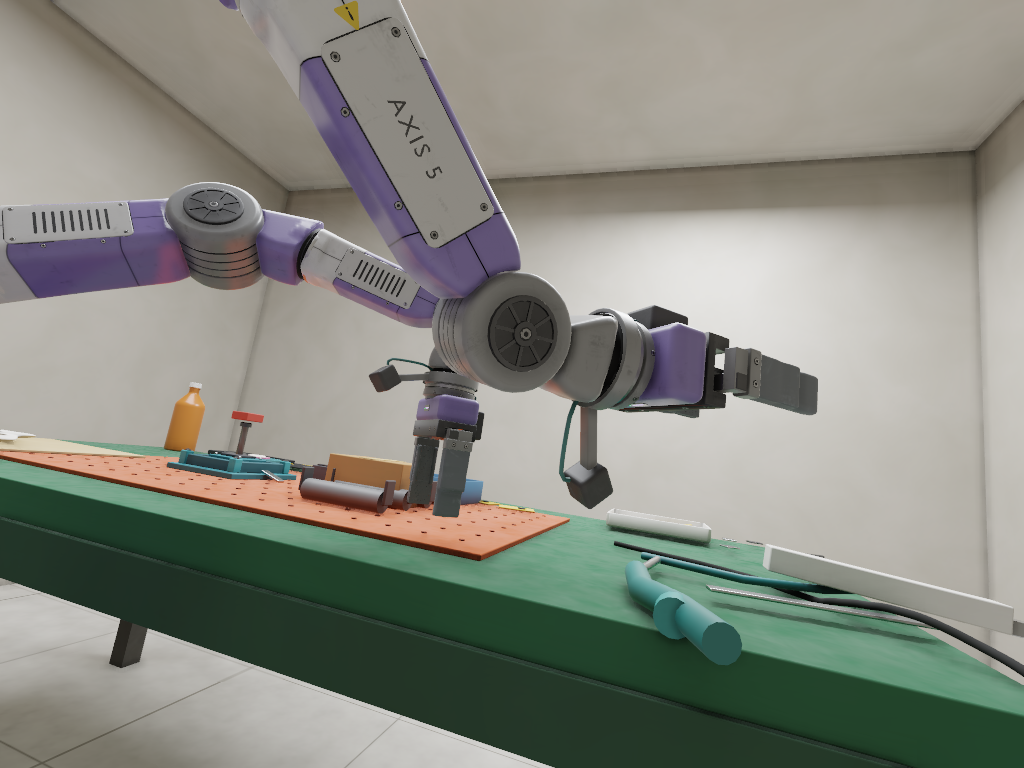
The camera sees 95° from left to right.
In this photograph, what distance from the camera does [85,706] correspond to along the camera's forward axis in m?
1.32

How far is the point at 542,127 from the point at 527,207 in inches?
18.66

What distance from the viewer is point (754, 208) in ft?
7.90

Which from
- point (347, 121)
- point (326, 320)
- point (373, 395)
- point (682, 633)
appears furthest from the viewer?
point (326, 320)

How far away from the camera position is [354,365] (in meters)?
2.93

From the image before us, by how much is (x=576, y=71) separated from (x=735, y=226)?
1.10 meters

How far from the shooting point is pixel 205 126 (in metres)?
2.77

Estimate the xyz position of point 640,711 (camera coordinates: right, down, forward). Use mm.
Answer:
(101, 258, 367)

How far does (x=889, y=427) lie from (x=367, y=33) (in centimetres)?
254.3

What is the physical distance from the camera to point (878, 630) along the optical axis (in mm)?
479

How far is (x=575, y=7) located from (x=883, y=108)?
1.41m

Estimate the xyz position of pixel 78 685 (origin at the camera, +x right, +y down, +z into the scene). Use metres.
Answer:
(-1.312, 0.913, 1.413)

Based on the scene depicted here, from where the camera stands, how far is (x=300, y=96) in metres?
0.24

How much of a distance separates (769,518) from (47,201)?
3.56 m

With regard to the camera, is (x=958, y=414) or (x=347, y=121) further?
(x=958, y=414)

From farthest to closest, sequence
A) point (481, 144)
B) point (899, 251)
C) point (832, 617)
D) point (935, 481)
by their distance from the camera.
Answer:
point (481, 144) > point (899, 251) > point (935, 481) > point (832, 617)

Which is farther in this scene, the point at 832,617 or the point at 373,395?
the point at 373,395

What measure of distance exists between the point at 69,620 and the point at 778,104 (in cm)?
363.3

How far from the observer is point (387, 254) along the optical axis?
3.03 metres

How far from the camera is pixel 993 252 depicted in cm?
198.4

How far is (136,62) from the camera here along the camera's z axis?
235.3 centimetres

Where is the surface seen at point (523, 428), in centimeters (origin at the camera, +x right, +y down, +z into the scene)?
(6.2, 24.1, 252.9)

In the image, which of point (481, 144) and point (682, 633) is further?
point (481, 144)
